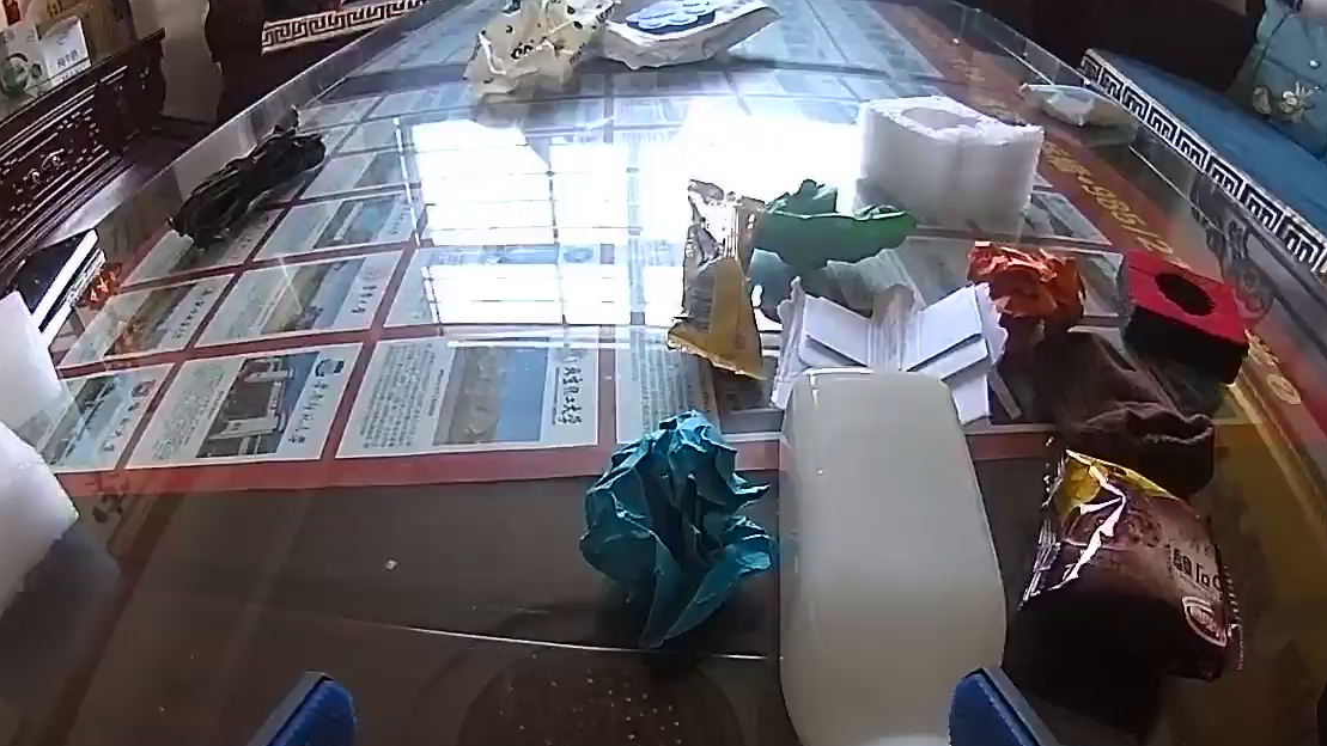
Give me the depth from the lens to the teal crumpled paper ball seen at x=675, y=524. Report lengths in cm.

19.4cm

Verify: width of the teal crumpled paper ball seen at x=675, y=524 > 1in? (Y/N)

Y

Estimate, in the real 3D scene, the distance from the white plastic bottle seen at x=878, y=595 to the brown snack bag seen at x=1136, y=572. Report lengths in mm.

87mm

